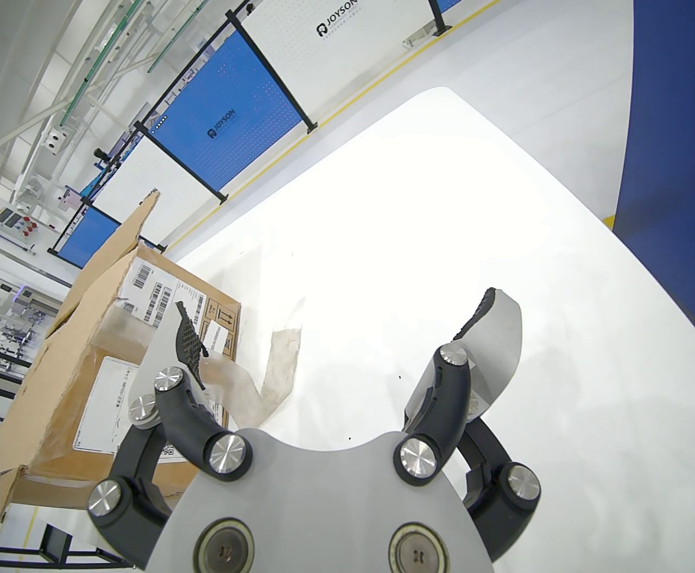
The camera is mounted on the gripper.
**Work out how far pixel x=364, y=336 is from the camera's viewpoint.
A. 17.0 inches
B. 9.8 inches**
B. 9.8 inches

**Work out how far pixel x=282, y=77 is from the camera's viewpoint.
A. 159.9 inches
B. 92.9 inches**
B. 92.9 inches

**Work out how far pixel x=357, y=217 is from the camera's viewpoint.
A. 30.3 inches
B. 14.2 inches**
B. 14.2 inches

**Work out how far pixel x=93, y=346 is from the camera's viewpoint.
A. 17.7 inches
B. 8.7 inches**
B. 8.7 inches

